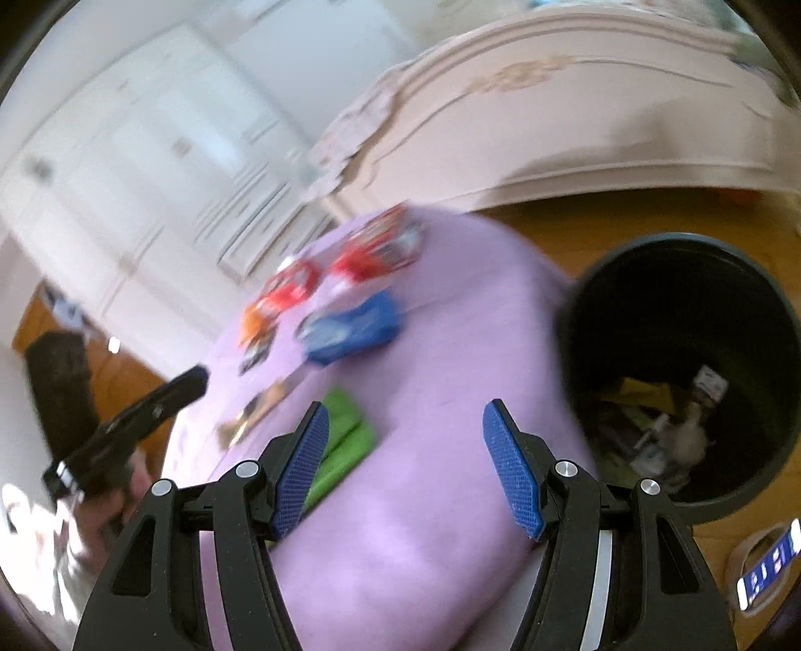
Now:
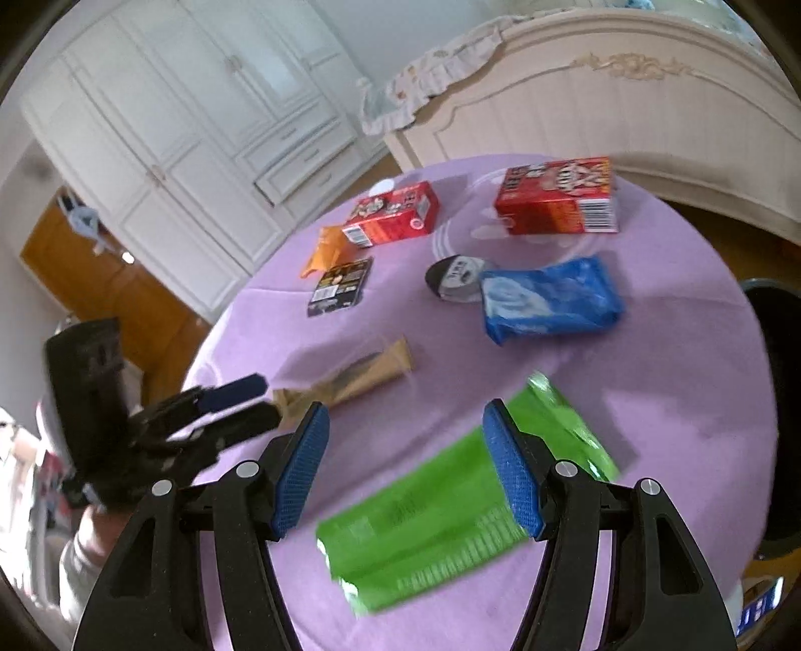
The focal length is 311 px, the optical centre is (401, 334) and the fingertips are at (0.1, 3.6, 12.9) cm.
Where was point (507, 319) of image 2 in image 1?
[315, 351]
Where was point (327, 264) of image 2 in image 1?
[251, 334]
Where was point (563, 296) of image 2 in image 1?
[363, 323]
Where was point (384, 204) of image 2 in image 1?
[279, 280]
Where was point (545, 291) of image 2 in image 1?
[352, 324]
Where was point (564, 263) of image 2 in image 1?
[369, 299]
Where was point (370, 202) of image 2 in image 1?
[274, 279]
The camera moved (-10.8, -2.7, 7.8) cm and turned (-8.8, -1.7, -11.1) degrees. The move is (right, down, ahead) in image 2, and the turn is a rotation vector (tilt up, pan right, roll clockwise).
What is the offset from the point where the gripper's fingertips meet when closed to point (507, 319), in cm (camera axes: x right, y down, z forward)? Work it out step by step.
Same point in image 1: (315, 351)
Lens distortion: small
With the camera's turn undone = (315, 351) rotated by (8.8, 1.7, 11.1) degrees = (327, 287)
Shift in x = 327 - 507 = -180 px
Pixels from centre = 327 - 401 = -74 px
Depth = (focal length * move right - pixels from centre * move ahead) / shift = (311 * (-10.8) - (-74) * 7.8) / (-180) = (-3358.8 - (-577.2)) / (-180) = -2781.6 / (-180) = 15.5 cm
Right of the camera: about 5.5 cm
Down from the camera: about -0.7 cm
From the fingertips = (right, down, depth) - fingertips = (5.5, -0.7, 15.5) - (0.1, 3.6, 12.9) = (5.4, -4.3, 2.6) cm
Would closing now pinch that exact spot? no
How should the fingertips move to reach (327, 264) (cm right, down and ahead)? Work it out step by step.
Same point in image 1: (251, 334)
Lens distortion: too large to triangulate
Depth by eye: about 30.7 cm
Right of the camera: about -7.6 cm
Down from the camera: about -7.1 cm
From the fingertips = (right, down, depth) - fingertips = (-7.6, -7.1, 30.7) - (0.1, 3.6, 12.9) = (-7.7, -10.7, 17.8) cm
Would closing now pinch that exact spot? no
